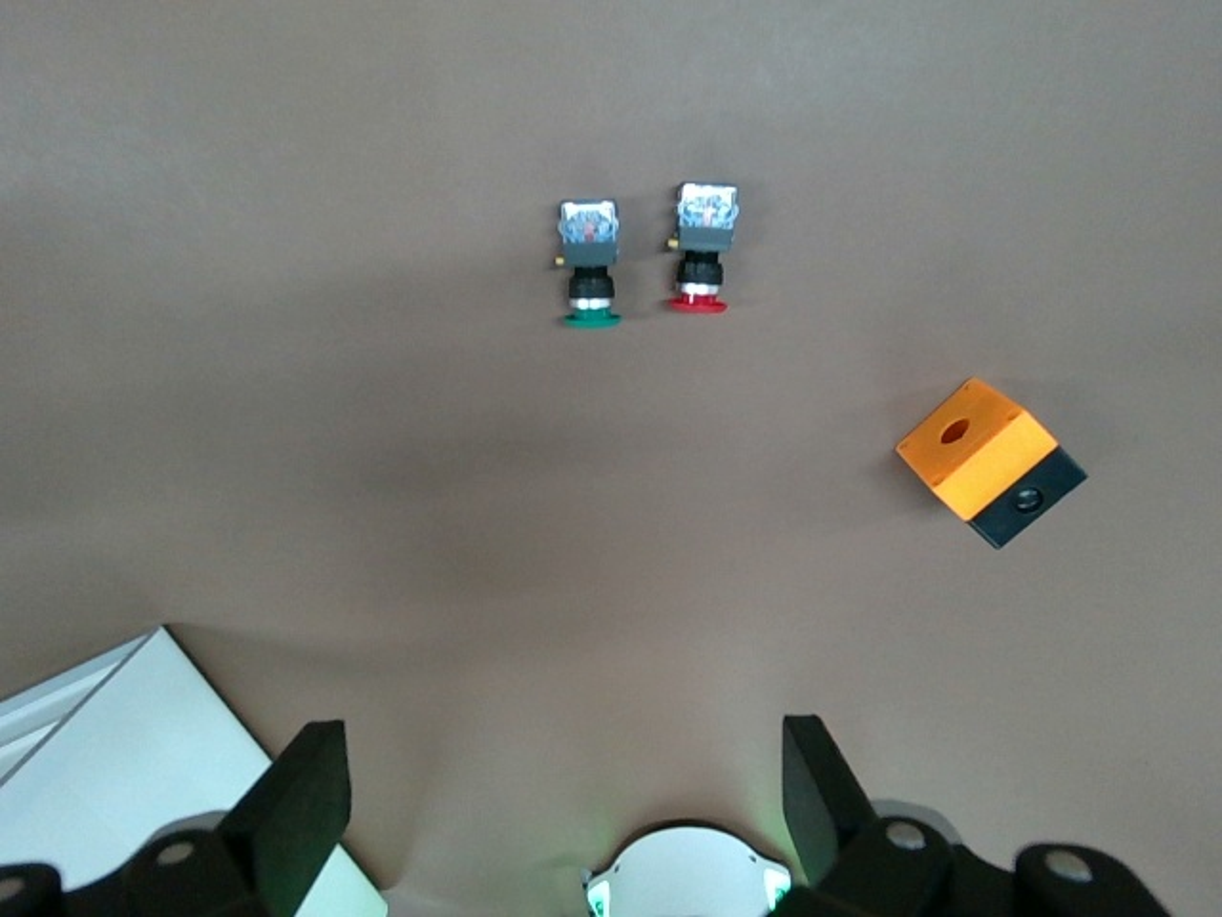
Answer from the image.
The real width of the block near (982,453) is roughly 10 centimeters.
